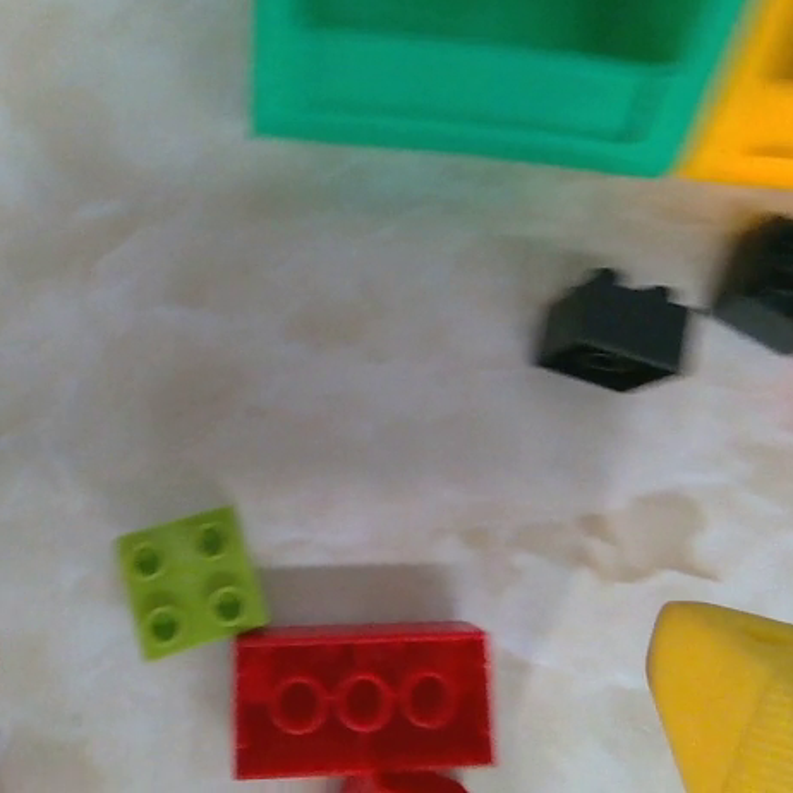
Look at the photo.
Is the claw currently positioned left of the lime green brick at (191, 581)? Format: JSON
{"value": false}
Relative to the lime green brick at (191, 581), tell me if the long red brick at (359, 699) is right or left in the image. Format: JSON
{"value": "right"}
